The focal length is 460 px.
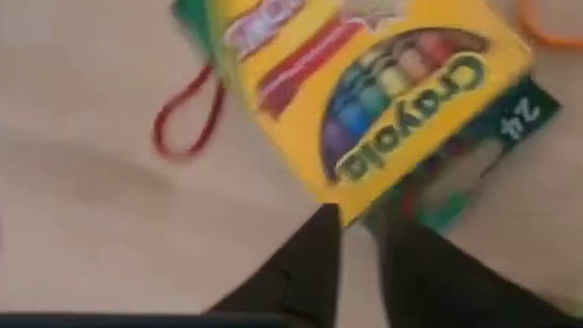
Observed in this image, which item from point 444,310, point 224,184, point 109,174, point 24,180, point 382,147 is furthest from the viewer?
point 24,180

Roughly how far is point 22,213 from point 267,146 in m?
0.137

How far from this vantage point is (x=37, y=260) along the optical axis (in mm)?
226

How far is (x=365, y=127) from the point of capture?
0.407 ft

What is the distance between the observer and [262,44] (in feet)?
0.453

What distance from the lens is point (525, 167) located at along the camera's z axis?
137mm

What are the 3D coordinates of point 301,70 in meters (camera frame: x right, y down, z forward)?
(0.003, -0.027, 0.132)

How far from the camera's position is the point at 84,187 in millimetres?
216

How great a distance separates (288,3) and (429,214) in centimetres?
7.6

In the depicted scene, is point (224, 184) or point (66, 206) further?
point (66, 206)

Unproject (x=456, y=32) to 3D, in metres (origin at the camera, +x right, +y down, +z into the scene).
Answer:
(0.044, -0.035, 0.117)

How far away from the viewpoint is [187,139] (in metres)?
0.192

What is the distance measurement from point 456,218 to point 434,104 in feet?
0.150

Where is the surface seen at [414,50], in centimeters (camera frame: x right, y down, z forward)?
(3.3, -3.0, 12.0)

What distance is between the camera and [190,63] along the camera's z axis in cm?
19.3

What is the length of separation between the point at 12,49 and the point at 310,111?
19.0cm

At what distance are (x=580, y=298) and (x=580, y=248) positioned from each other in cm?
1.4

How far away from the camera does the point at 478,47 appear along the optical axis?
115 millimetres

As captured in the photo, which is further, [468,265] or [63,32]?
[63,32]

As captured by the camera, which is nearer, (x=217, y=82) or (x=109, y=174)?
(x=217, y=82)

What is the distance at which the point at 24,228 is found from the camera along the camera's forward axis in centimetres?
23.1

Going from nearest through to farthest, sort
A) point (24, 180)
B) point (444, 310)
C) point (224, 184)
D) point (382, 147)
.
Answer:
point (444, 310) < point (382, 147) < point (224, 184) < point (24, 180)

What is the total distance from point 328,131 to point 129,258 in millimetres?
119
